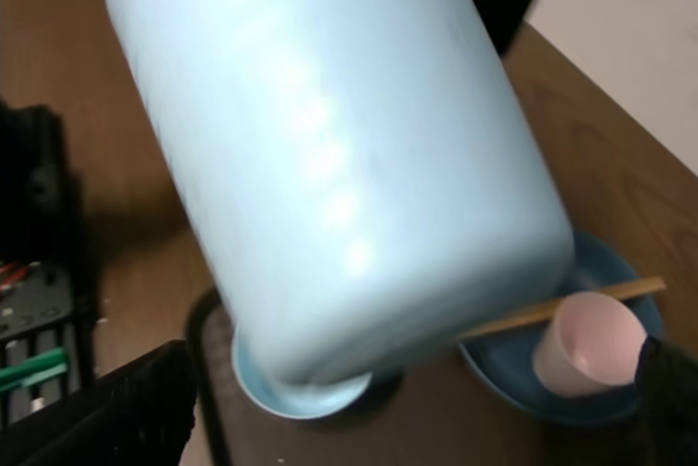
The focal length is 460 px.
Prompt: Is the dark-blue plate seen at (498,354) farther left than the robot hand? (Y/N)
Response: N.

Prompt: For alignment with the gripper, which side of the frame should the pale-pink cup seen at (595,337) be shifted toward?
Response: left

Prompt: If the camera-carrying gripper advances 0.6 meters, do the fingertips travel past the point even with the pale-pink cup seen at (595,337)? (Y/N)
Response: Y.

